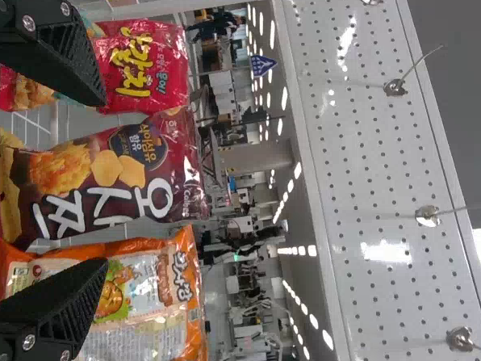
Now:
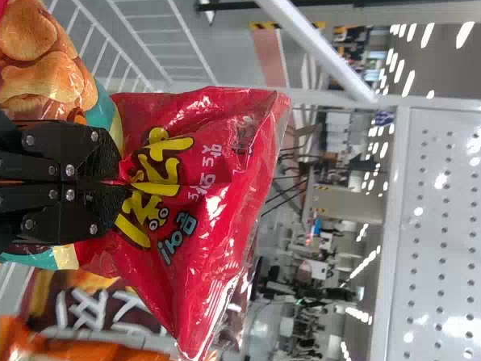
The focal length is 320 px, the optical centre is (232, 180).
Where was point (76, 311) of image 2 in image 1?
[55, 218]
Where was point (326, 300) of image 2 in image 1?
[259, 242]
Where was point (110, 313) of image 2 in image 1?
[89, 212]
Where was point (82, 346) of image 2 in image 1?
[72, 249]
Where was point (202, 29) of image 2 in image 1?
hidden
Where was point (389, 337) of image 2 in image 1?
[312, 157]
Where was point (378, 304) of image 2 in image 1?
[298, 137]
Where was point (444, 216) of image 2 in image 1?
[323, 63]
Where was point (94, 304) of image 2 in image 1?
[71, 208]
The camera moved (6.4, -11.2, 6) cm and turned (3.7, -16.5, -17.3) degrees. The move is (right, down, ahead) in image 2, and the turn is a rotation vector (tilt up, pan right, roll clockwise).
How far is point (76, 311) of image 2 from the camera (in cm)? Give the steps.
Match in image 1: (55, 218)
Lens distortion: small
With the camera's turn undone = (55, 218) rotated by (-3.7, 16.5, 17.3) degrees = (154, 198)
Shift in y = 198 − 311 = -113 px
Pixels from centre = 198 − 180 = 18 px
Depth = (focal length × move down − pixels from centre × move ahead) ÷ shift = (320 × (-11.2) − 18 × 6) ÷ (-113) = (-3584 − 108) ÷ (-113) = -3692 ÷ (-113) = 32.7 cm
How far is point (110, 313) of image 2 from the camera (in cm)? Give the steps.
Match in image 1: (89, 212)
Lens distortion: small
With the camera's turn undone = (89, 212) rotated by (-3.7, 16.5, 17.3) degrees = (182, 202)
Shift in y = 202 − 313 = -111 px
Pixels from centre = 202 − 180 = 22 px
Depth = (focal length × move down − pixels from centre × move ahead) ÷ shift = (320 × (-11.2) − 22 × 6) ÷ (-111) = (-3584 − 132) ÷ (-111) = -3716 ÷ (-111) = 33.5 cm
